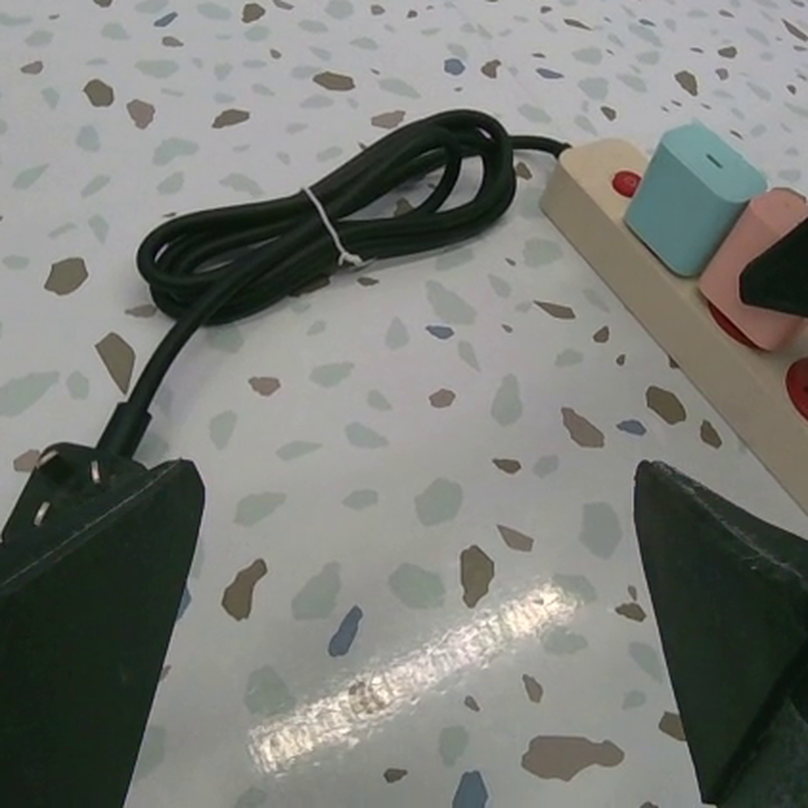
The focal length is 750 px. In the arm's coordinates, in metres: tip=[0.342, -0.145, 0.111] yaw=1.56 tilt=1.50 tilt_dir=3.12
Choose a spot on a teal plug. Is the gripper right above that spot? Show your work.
Teal plug: at (697, 186)
Going straight down, the gripper lands at: (370, 637)
Gap right in the image: about 0.105 m
Gap up in the image: about 0.148 m
Image right, in the arm's axes = (cos(yaw), sin(yaw)) = (cos(1.56), sin(1.56)) = (0.011, 1.000)
Image up, in the arm's axes = (-sin(yaw), cos(yaw)) = (-1.000, 0.011)
Move = gap right * image right + gap up * image up = 0.105 * (0.011, 1.000) + 0.148 * (-1.000, 0.011) = (-0.147, 0.107) m
Goal = tip + move = (0.342, -0.145) + (-0.147, 0.107) = (0.195, -0.038) m
Length of the move = sqrt((-0.147)^2 + 0.107^2) = 0.182 m
Lined up (within 0.02 m)? 0.182 >= 0.02, so no
